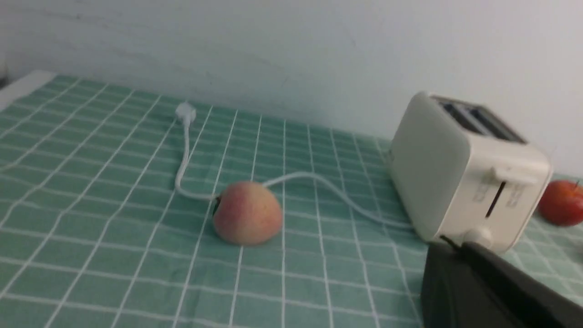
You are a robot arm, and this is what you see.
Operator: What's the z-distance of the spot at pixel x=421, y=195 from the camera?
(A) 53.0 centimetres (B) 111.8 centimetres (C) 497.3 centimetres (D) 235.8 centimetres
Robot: (A)
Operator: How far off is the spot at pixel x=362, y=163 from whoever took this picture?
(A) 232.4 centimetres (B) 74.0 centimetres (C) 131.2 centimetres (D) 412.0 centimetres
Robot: (B)
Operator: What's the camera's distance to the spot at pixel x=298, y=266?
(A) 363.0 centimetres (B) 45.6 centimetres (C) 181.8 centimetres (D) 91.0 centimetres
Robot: (B)
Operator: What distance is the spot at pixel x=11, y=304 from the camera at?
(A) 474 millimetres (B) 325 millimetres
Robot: (B)
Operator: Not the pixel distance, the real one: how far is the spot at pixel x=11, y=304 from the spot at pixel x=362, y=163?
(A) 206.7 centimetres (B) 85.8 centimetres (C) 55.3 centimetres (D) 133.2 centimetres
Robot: (C)
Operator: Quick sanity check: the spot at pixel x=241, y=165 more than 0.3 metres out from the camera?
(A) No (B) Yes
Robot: (B)
